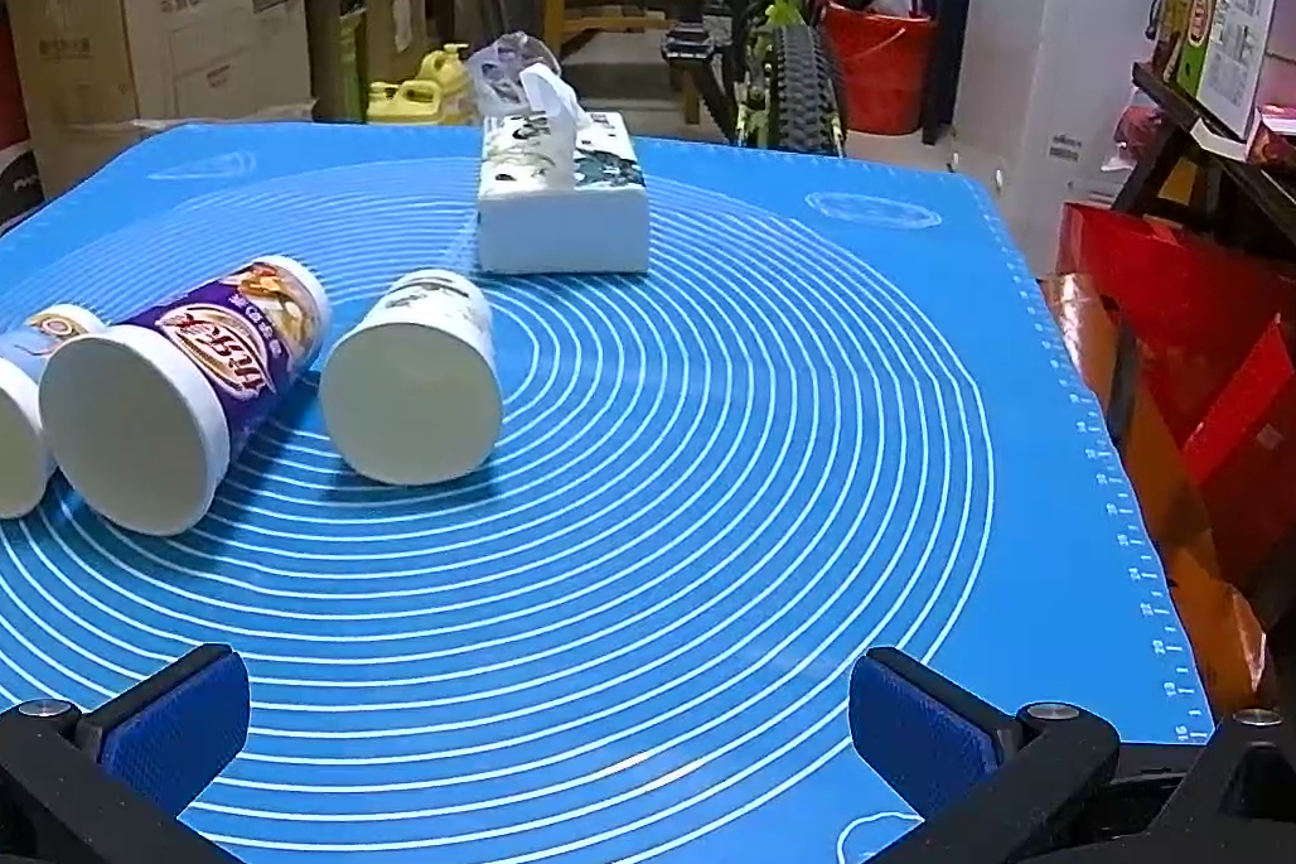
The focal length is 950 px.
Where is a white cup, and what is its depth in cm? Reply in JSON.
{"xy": [409, 390], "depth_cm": 34.0}
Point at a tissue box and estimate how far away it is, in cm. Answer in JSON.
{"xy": [535, 225], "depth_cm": 48.4}
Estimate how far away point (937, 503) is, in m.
0.352
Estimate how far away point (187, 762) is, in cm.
10.9
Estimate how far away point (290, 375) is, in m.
0.370
